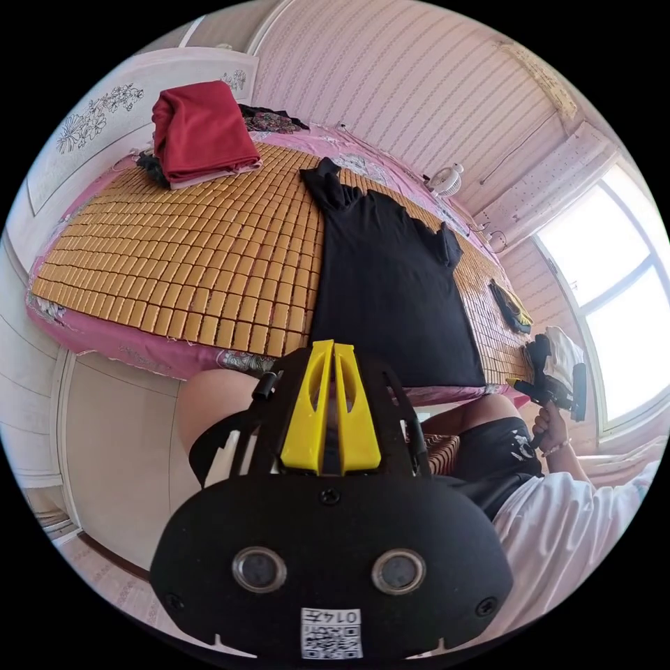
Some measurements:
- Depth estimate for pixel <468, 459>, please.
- 30.5 cm.
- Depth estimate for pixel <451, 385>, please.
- 36.5 cm.
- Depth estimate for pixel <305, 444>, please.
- 6.4 cm.
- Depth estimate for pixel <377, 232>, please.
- 45.6 cm.
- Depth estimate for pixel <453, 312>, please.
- 46.4 cm.
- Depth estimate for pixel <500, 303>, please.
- 70.0 cm.
